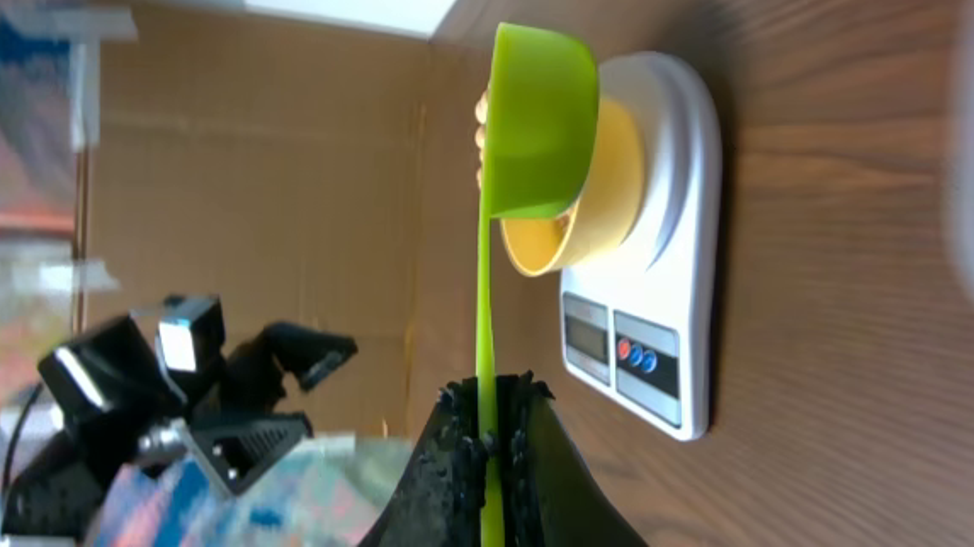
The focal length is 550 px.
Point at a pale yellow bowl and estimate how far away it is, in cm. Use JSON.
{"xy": [607, 214], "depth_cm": 29.1}
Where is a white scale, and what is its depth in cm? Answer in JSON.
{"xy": [634, 293], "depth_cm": 33.2}
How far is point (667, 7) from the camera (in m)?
0.354
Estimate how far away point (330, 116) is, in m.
1.057
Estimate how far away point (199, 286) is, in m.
1.018
